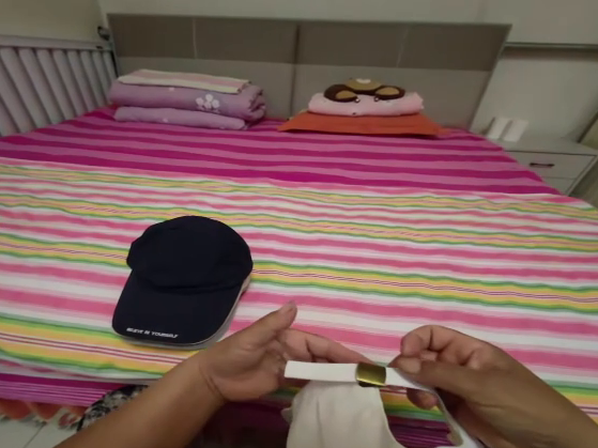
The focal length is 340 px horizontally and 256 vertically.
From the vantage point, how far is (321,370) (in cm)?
22.6

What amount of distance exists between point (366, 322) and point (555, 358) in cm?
24.9

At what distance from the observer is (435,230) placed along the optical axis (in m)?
0.769

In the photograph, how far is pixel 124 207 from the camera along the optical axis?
30.24 inches

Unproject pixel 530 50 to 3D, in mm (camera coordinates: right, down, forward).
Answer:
(1059, -1036, 1835)

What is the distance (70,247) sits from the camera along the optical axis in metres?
0.603

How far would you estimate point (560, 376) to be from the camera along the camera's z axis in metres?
0.409

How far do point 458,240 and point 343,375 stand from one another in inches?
23.42

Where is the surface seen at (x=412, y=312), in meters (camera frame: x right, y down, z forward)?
(0.172, 0.178, 0.498)

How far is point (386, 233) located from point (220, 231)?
39.4 cm

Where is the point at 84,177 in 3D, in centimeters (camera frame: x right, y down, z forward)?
(-60.2, -17.0, 94.9)

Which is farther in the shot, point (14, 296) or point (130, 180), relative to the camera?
point (130, 180)

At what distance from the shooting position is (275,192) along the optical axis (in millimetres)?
927

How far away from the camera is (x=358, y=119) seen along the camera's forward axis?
173.4 centimetres

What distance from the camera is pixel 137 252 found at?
452mm

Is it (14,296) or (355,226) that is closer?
(14,296)

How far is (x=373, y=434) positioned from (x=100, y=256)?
1.880ft

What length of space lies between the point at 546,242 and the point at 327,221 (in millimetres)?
454

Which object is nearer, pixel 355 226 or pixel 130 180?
pixel 355 226

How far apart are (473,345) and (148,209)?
0.733 meters

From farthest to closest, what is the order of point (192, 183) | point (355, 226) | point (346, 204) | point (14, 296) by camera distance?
point (192, 183) > point (346, 204) > point (355, 226) > point (14, 296)

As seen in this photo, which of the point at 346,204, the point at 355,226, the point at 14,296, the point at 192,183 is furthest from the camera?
the point at 192,183

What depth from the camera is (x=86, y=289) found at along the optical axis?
0.492 m
